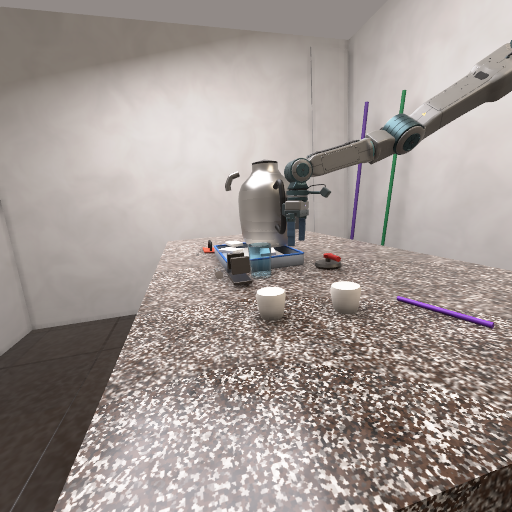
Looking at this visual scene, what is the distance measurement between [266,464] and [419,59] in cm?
283.7

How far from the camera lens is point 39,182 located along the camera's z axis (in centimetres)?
238.8

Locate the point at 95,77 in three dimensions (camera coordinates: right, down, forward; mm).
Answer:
(-1409, -1567, 2361)

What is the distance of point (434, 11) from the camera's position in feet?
6.377

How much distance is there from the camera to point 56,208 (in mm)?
2456

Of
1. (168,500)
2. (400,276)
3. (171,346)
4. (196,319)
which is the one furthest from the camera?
(400,276)

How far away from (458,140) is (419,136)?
1.474 m

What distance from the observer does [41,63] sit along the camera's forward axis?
7.375 feet

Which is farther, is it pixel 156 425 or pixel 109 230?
pixel 109 230

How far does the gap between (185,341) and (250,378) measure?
5.91 inches

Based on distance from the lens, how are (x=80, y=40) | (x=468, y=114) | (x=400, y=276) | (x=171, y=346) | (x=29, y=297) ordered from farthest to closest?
(x=29, y=297)
(x=80, y=40)
(x=468, y=114)
(x=400, y=276)
(x=171, y=346)

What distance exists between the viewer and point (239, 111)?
8.922 ft

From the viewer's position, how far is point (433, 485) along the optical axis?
0.201 metres

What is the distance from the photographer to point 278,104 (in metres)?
2.807

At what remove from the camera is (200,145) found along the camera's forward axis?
8.793 ft

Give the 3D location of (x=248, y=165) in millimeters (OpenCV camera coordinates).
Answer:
(-79, -955, 2837)

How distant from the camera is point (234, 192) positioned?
2848mm

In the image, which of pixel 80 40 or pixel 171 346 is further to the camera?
pixel 80 40

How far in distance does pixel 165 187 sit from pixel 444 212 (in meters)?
2.434

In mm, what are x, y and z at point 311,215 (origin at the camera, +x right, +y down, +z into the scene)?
(645, -470, 3124)

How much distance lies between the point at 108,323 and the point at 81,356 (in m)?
0.589

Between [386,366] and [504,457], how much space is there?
0.432 feet

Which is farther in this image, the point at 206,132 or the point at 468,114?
the point at 206,132
